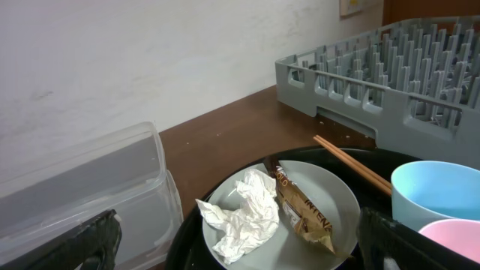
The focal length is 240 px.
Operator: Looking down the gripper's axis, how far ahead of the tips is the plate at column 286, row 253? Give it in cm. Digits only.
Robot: 11.0
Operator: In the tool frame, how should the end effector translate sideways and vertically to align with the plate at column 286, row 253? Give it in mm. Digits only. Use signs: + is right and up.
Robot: 50, -160
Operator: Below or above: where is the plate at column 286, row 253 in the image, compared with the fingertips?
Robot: below
